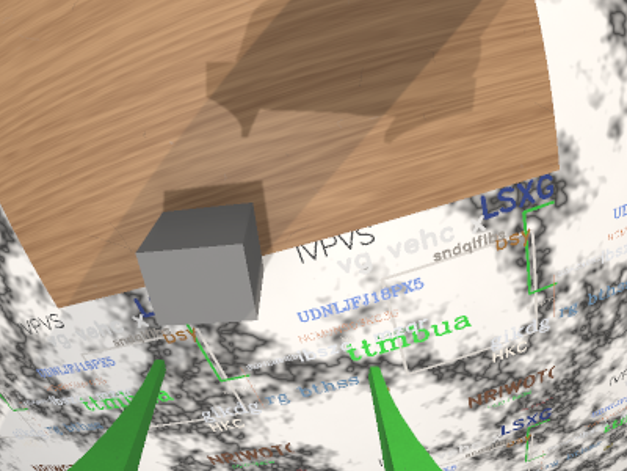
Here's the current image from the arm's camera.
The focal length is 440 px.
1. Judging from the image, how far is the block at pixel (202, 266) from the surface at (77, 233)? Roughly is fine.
about 11 cm
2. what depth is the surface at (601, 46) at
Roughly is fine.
about 21 cm
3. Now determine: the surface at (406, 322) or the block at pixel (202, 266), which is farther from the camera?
the surface at (406, 322)
